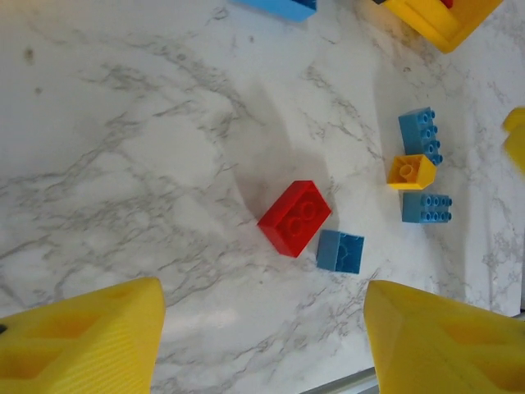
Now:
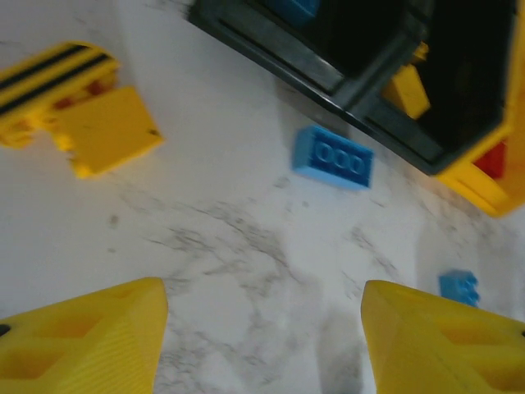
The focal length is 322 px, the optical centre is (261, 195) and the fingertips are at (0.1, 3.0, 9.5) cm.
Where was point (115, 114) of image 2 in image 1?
out of view
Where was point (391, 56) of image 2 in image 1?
out of view
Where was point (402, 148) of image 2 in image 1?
out of view
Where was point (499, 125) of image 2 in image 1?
out of view
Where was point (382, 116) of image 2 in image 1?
out of view
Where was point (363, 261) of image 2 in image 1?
[323, 101]
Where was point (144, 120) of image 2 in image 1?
out of view
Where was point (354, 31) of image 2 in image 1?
out of view
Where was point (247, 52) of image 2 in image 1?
out of view
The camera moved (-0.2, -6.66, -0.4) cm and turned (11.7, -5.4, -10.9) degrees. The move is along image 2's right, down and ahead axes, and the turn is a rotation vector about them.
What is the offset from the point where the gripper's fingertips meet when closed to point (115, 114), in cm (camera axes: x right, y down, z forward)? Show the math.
Match in image 1: out of view, so can't triangulate
Depth by eye: about 15.3 cm
Right of the camera = (x - centre x) * depth / focal length = (115 - 261) * 15.3 / 322 = -6.9 cm
Down from the camera = (y - centre y) * depth / focal length = (114 - 195) * 15.3 / 322 = -3.8 cm
From the fingertips = (right, down, depth) - fingertips = (-6.9, -3.8, 15.3) - (0.1, 3.0, 9.5) = (-7.0, -6.8, 5.8) cm
Between the fingers? no
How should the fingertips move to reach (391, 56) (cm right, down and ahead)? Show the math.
Match in image 1: out of view, so can't triangulate
Depth by eye: about 20.3 cm
Right of the camera: about 8.3 cm
Down from the camera: about -8.9 cm
From the fingertips = (right, down, depth) - fingertips = (8.3, -8.9, 20.3) - (0.1, 3.0, 9.5) = (8.2, -11.9, 10.8) cm
Between the fingers? no
